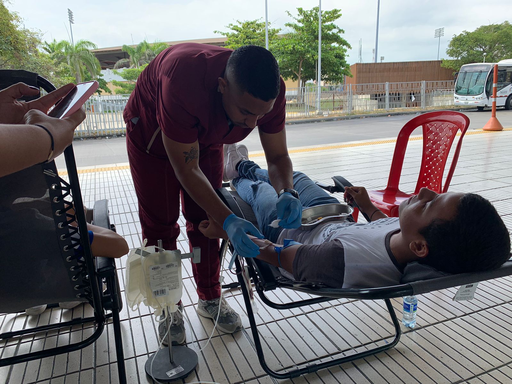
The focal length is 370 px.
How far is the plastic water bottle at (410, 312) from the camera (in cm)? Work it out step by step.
Edge pixels: (411, 295), (409, 327)
Actual span: about 15.8 cm
Span in the image = sqrt((411 - 409)^2 + (327 - 295)^2) = 32 px
Depth = focal length * actual span / span in the image = 370 * 15.8 / 32 = 182.7 cm
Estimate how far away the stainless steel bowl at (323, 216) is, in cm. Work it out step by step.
Edge pixels: (301, 221), (352, 207)
Actual span: about 25.8 cm
Span in the image = sqrt((352 - 301)^2 + (221 - 207)^2) = 53 px
Depth = focal length * actual span / span in the image = 370 * 25.8 / 53 = 180.1 cm
